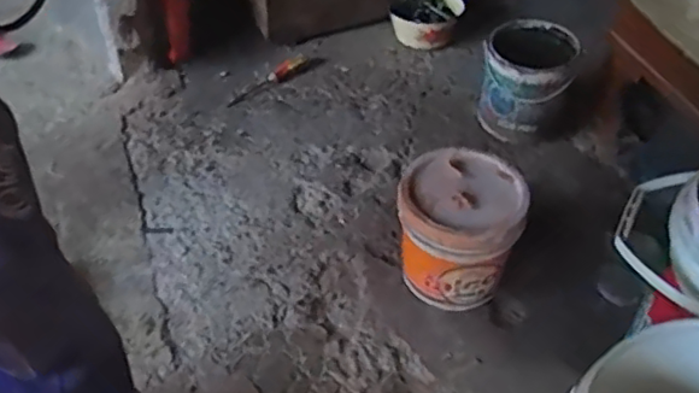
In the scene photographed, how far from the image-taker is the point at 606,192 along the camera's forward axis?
1.33 meters

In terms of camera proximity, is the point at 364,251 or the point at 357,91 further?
the point at 357,91

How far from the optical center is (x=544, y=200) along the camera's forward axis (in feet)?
4.53

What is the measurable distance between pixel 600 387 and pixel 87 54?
139.1 cm

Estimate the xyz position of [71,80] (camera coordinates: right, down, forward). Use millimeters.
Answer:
(-639, -267, 1589)

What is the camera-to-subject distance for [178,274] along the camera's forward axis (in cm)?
119.4

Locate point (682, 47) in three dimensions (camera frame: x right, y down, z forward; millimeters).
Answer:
(547, -244, 1133)

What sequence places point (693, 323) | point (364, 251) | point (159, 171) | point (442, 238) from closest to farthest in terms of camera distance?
1. point (693, 323)
2. point (442, 238)
3. point (364, 251)
4. point (159, 171)

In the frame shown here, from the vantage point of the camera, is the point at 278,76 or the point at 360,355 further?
the point at 278,76

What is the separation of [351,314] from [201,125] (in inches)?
22.47

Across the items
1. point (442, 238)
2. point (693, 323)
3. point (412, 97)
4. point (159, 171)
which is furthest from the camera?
point (412, 97)

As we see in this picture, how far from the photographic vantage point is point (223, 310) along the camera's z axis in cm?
113.7

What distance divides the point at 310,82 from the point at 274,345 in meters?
0.70

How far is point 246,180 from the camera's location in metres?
1.36

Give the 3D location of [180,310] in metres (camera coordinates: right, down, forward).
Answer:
(-0.279, 0.188, 1.138)

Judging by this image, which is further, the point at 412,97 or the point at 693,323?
the point at 412,97

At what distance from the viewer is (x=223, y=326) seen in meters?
1.12

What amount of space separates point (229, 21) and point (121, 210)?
1.953 ft

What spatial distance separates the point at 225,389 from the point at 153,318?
0.584 feet

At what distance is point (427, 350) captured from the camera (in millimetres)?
1090

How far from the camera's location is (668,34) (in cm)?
115.8

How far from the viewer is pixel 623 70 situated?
1.34m

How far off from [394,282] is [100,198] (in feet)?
1.91
